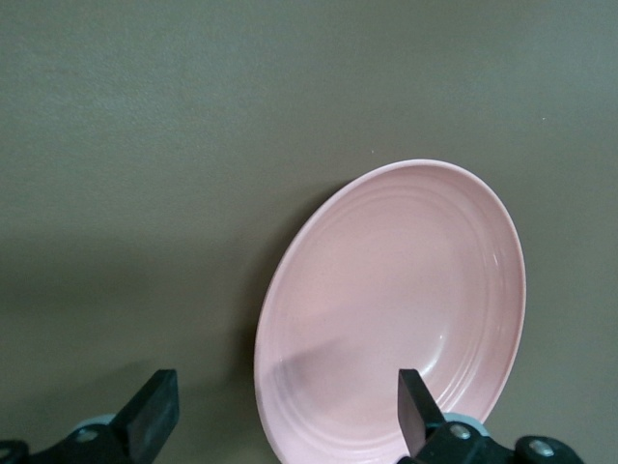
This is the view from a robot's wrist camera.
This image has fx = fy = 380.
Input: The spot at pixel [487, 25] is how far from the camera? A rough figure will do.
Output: 0.25 metres
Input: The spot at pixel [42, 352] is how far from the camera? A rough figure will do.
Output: 0.15 metres
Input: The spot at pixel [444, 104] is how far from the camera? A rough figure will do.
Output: 0.24 metres
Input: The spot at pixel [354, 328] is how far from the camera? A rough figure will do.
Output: 0.22 metres
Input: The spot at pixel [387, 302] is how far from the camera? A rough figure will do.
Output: 0.23 metres
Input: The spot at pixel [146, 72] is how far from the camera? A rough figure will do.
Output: 0.16 metres
